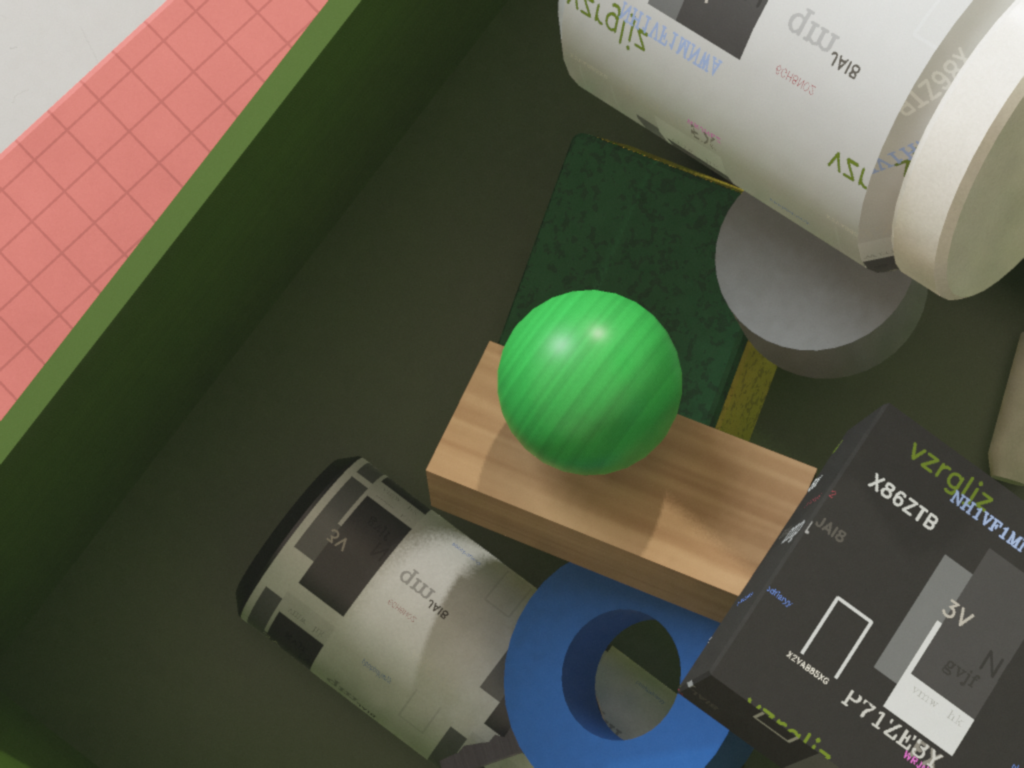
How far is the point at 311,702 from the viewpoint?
0.786 m

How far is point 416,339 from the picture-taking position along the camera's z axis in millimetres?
798

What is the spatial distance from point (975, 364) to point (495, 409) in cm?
17.2

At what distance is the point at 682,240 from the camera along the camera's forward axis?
0.738 meters

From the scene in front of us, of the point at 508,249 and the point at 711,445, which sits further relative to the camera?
the point at 508,249

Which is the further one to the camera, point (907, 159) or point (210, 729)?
point (210, 729)

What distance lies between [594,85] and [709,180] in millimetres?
80

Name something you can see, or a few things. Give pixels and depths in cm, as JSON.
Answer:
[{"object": "block", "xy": [631, 516], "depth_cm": 67.7}]

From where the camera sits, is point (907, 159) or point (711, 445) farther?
point (711, 445)

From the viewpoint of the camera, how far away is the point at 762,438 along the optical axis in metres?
0.795

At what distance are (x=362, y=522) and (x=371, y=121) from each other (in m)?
0.104

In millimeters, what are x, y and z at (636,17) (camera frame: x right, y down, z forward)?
(28, -82, 644)

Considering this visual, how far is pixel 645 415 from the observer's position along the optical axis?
2.138 ft

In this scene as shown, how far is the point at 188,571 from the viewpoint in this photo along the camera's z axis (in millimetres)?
790

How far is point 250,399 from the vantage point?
0.796m

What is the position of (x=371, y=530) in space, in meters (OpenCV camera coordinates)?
(-0.036, 0.038, 0.742)

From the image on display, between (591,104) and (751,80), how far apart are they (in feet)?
0.585

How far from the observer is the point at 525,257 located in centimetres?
80.1
